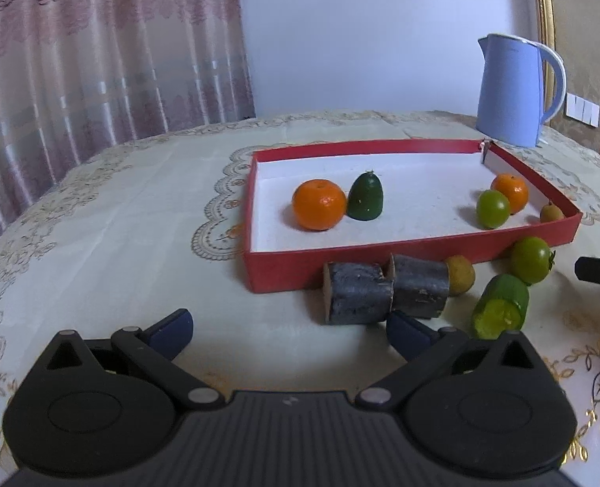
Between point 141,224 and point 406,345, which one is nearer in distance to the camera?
point 406,345

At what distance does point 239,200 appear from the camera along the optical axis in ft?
0.97

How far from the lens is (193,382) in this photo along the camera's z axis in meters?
0.07

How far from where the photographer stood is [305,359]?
146 mm

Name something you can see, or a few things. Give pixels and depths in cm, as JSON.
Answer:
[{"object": "blue electric kettle", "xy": [511, 90], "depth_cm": 40.4}, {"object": "yellow-brown fruit", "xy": [460, 274], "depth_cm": 16.4}, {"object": "green tomato", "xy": [531, 260], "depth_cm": 16.0}, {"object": "red tray", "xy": [397, 254], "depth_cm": 16.3}]

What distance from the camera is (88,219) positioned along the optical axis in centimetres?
29.3

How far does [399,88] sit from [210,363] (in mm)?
1205

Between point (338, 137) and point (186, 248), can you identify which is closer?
point (186, 248)

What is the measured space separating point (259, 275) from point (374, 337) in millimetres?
77

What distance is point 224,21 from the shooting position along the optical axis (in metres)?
0.98

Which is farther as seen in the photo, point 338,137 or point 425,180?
point 338,137

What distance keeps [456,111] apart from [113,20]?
1314mm

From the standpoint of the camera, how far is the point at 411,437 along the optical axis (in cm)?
4.6

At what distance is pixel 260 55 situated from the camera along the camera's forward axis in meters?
1.10

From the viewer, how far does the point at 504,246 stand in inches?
7.15

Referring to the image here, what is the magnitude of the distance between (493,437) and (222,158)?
0.43 meters

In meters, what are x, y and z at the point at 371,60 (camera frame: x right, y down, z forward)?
(0.291, -0.730, 0.986)

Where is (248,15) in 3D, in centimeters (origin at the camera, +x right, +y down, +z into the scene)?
(-21.6, -100.5, 99.1)
